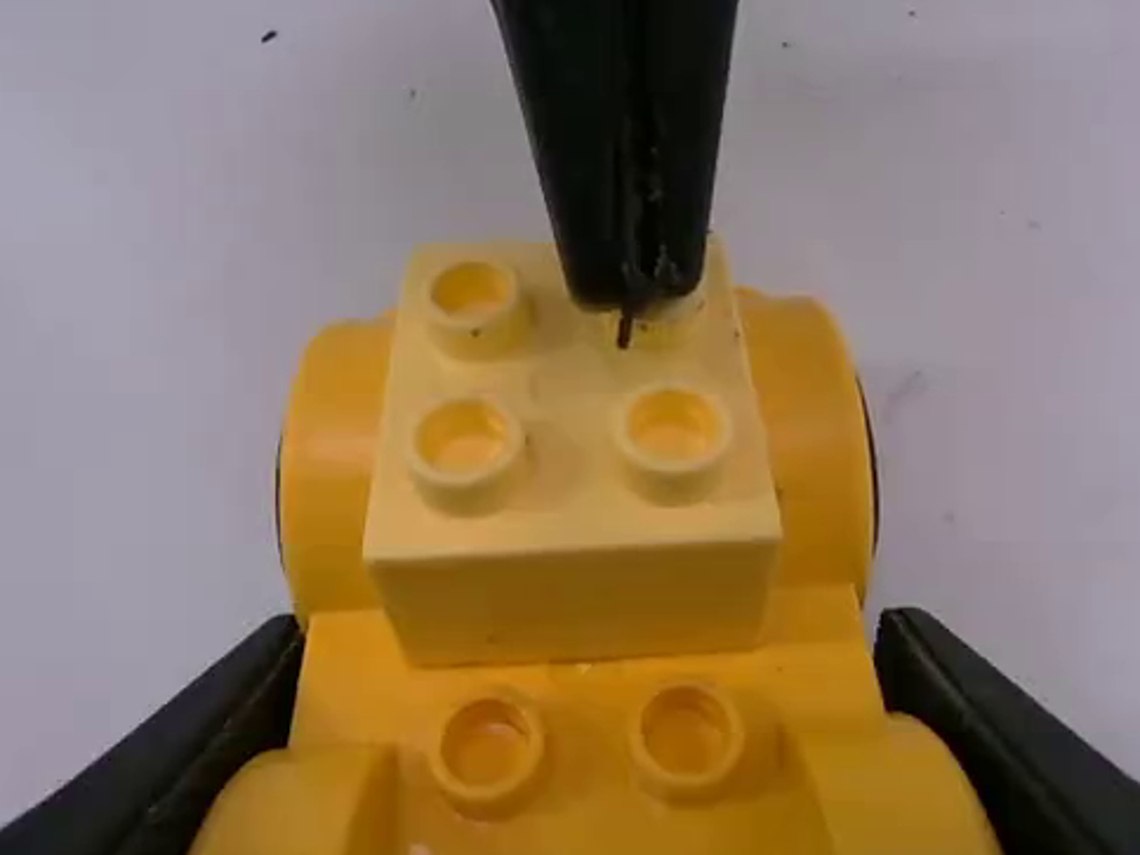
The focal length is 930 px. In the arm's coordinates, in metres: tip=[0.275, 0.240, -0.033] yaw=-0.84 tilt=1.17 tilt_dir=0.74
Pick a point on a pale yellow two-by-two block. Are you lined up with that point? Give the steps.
Pale yellow two-by-two block: at (571, 575)
Spot straight below the gripper: (610, 667)
Error right in the picture: about -0.003 m
Error up in the picture: about -0.002 m
Picture right, in the arm's axes = (cos(yaw), sin(yaw)) = (cos(-0.84), sin(-0.84)) = (0.667, -0.745)
Picture up, in the arm's axes = (-sin(yaw), cos(yaw)) = (0.745, 0.667)
Move = error right * picture right + error up * picture up = -0.003 * (0.667, -0.745) + (-0.002) * (0.745, 0.667) = (-0.003, 0.001) m
Target = tip + move = (0.275, 0.240) + (-0.003, 0.001) = (0.272, 0.241) m
Distance to move = sqrt((-0.003)^2 + 0.001^2) = 0.003 m
Lined up (within 0.02 m)? 0.003 < 0.02, so yes
